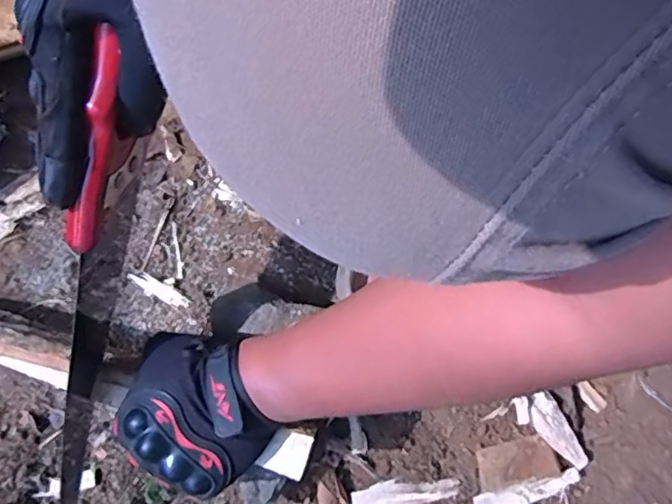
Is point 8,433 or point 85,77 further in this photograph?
point 8,433

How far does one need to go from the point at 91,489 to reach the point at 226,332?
222 millimetres

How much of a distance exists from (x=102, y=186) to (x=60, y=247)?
0.240 m

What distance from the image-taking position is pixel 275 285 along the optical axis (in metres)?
0.544

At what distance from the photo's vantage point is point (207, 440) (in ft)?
1.330

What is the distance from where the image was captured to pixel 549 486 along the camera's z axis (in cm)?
57.4

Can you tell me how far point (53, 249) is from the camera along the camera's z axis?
53.3 cm

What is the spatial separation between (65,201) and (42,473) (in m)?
0.346

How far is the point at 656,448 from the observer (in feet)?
1.918

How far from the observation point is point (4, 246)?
20.77 inches

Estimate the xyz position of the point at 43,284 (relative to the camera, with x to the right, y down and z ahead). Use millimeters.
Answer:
(-278, 30, 540)

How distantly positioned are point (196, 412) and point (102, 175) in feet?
0.577

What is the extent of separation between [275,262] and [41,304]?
8.92 inches

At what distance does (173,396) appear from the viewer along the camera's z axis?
40.8 cm

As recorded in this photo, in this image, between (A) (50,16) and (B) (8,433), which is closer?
(A) (50,16)

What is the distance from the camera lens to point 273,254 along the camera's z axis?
0.544m

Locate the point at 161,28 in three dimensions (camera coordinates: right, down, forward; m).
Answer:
(-0.042, -0.054, 0.134)

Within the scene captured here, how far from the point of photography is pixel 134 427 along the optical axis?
41.0cm

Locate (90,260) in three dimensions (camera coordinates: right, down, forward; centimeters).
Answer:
(-23.0, 0.7, 53.2)

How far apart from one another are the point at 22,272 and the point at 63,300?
0.148ft
